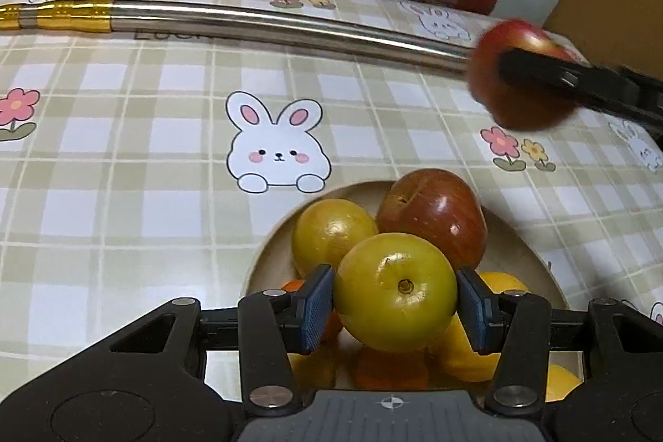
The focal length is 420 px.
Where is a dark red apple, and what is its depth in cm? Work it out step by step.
Position in the image: (432, 205)
Edges: (390, 189), (485, 237)
Size in pixels = sqrt((485 - 390)^2 + (237 - 189)^2) = 106 px
Actual size: about 5.8 cm
Distance from the camera = focal length * actual size / size in pixels = 420 * 5.8 / 106 = 23.0 cm
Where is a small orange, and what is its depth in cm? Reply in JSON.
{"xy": [374, 370], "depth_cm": 17.2}
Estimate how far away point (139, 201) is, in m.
0.210
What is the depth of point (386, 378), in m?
0.169
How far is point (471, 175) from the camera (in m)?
0.333
